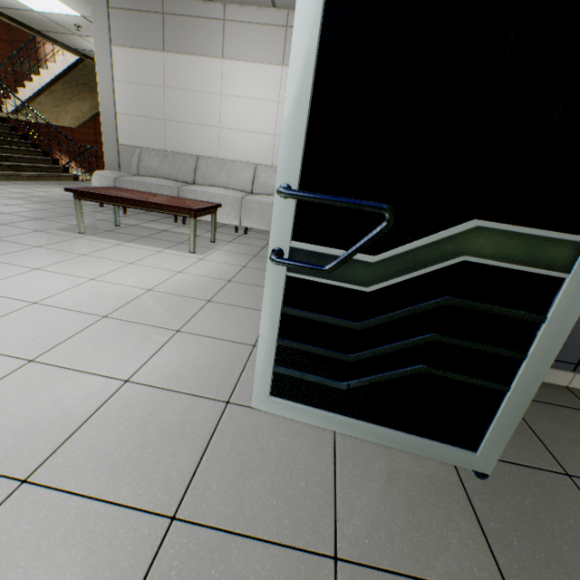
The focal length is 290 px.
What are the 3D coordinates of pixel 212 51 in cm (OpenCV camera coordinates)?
(-125, -387, 470)

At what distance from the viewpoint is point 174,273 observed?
2.77m

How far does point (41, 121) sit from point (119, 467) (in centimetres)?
1441

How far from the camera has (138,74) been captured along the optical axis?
496 cm

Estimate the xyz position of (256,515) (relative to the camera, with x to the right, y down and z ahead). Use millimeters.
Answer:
(-106, 720, 928)

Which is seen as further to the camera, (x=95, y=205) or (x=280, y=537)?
(x=95, y=205)

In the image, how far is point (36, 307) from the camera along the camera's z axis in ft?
6.17

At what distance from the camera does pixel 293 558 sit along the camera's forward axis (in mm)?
835

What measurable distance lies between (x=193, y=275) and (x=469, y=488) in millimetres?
2483

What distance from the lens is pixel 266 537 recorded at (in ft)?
2.87

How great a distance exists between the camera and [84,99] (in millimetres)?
9727

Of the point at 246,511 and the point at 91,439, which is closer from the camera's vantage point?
the point at 246,511

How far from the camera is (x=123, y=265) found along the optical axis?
2766mm

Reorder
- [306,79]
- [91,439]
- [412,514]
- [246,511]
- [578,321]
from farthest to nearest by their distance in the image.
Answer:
[578,321] → [91,439] → [412,514] → [246,511] → [306,79]

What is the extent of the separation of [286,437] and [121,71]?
644cm

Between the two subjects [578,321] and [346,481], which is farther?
[578,321]

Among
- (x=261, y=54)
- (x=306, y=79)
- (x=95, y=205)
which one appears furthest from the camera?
(x=95, y=205)

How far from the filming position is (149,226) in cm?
444

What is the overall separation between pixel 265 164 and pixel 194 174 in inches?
50.7

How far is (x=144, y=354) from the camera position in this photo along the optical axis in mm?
1590

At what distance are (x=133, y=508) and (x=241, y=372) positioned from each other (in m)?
0.74

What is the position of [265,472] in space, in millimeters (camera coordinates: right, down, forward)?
(-88, 669, 1062)

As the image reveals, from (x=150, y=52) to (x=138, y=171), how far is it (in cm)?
191
